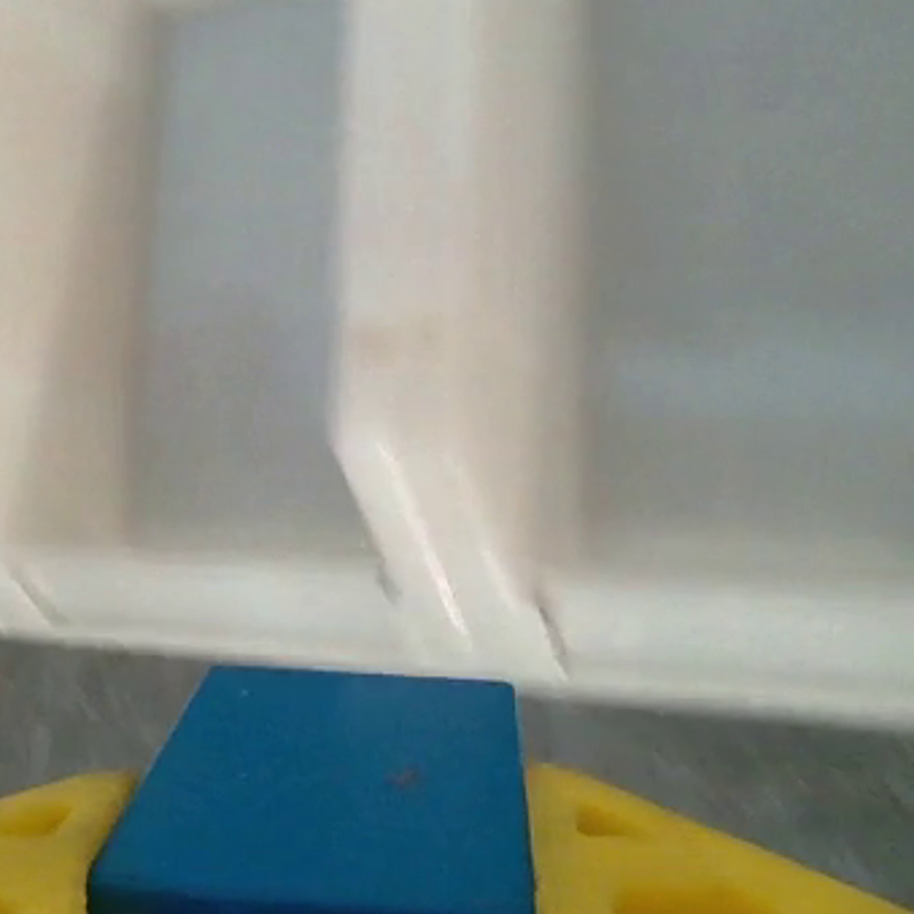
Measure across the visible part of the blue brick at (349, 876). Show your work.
Physical span ≈ 3.0 cm
Endpoints: (90, 876), (532, 876)
Span in the image = 532 - 90 = 442 px
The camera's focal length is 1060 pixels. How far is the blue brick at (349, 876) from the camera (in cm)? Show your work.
Depth = focal length × physical span / span in the image = 1060 × 3.0 / 442 = 7.2 cm
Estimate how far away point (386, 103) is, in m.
0.166
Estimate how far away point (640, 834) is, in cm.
7.8
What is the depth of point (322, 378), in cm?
25.6
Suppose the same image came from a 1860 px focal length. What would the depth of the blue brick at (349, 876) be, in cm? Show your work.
Depth = focal length × physical span / span in the image = 1860 × 3.0 / 442 = 12.6 cm
